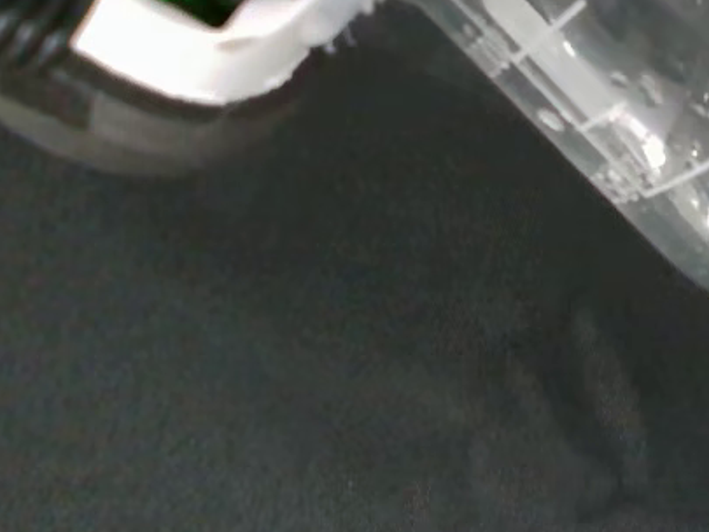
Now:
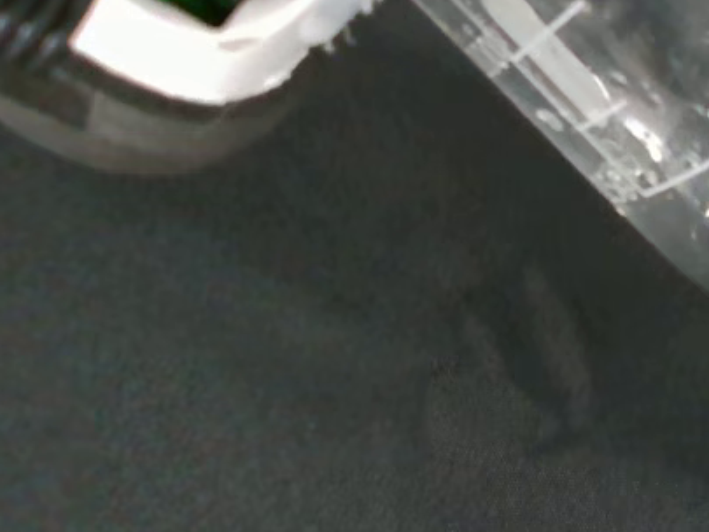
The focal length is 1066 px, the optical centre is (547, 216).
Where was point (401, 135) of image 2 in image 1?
[443, 176]
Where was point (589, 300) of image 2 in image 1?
[642, 347]
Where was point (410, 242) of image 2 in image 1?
[452, 287]
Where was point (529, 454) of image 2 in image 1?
[581, 516]
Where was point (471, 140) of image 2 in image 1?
[515, 180]
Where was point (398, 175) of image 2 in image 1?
[439, 218]
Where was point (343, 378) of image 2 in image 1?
[384, 432]
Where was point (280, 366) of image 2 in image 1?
[319, 419]
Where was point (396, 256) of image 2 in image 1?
[438, 302]
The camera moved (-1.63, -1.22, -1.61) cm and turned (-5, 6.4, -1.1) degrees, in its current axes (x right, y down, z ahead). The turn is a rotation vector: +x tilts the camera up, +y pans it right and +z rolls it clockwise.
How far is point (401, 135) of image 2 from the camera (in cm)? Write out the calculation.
Match in image 1: (443, 176)
Lens distortion: small
With the camera's turn undone = (443, 176) rotated by (5, -6.4, 1.1) degrees = (321, 77)
Shift in x = 321 - 401 = -80 px
Pixels from centre = 321 - 547 = -226 px
Depth = (focal length × move right - pixels from centre × move ahead) / shift = (1066 × (-1.63) - (-226) × (-1.61)) / (-80) = (-1737.58 - 363.86) / (-80) = -2101.44 / (-80) = 26.3 cm
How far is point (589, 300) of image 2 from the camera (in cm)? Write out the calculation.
Match in image 1: (642, 347)
Lens distortion: small
With the camera's turn undone = (642, 347) rotated by (5, -6.4, 1.1) degrees = (521, 254)
Shift in x = 521 - 589 = -68 px
Pixels from centre = 521 - 547 = -26 px
Depth = (focal length × move right - pixels from centre × move ahead) / shift = (1066 × (-1.63) - (-26) × (-1.61)) / (-68) = (-1737.58 - 41.86) / (-68) = -1779.44 / (-68) = 26.2 cm
